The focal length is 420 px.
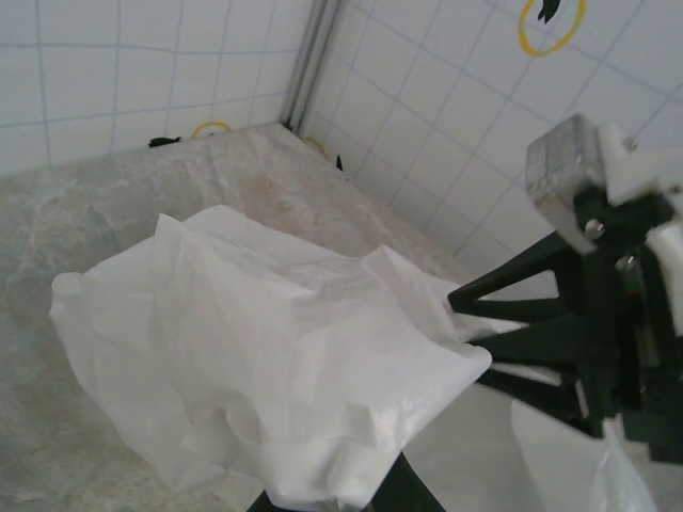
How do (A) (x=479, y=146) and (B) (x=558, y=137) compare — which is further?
(A) (x=479, y=146)

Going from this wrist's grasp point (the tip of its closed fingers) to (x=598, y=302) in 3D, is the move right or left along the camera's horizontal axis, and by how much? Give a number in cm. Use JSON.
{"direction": "right", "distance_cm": 10.1}

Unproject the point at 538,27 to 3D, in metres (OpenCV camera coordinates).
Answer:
(0.237, -0.276, 0.494)

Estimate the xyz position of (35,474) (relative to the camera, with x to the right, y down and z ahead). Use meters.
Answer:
(-0.188, 0.134, 0.256)

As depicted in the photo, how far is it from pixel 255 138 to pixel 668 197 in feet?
1.902

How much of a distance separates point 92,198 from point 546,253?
0.428 metres

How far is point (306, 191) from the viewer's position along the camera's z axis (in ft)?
1.895

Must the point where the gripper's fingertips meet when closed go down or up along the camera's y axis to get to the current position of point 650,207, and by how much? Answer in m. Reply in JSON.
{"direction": "up", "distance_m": 0.048}

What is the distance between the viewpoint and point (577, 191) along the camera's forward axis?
0.459ft

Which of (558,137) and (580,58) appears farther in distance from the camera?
(580,58)

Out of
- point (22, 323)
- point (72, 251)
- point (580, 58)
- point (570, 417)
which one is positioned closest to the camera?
point (570, 417)

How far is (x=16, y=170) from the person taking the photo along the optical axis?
438 mm

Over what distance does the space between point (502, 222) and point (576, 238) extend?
1.576 feet

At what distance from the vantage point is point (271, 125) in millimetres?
676

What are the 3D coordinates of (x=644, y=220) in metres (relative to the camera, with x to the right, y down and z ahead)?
(0.094, -0.012, 0.128)

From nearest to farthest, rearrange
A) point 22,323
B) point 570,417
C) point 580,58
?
point 570,417 < point 22,323 < point 580,58

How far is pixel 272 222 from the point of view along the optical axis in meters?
0.504

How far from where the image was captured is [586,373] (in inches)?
6.60

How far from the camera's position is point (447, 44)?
558mm

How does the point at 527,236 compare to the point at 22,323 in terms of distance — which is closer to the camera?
the point at 22,323

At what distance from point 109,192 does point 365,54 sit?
41.5cm

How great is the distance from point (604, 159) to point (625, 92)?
433mm

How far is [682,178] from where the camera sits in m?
0.119

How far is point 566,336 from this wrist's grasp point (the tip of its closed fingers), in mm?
121

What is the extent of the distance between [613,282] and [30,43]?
1.605ft

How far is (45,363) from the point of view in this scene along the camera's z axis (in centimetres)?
30.3

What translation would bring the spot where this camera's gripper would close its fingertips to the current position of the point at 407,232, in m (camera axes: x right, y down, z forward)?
(0.094, -0.070, 0.501)
